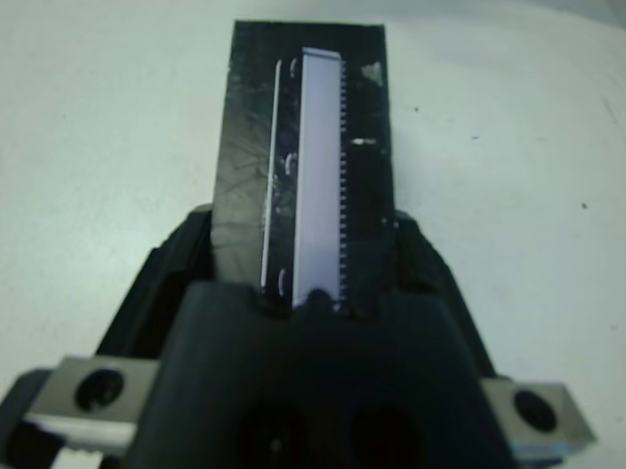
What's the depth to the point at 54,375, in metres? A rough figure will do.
approximately 0.04 metres
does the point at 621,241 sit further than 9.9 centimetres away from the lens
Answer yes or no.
yes
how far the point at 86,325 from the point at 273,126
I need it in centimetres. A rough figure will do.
approximately 10 centimetres
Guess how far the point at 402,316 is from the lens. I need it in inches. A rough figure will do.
approximately 2 inches
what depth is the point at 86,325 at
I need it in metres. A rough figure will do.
approximately 0.10 metres
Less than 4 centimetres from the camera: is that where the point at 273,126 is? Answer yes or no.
no
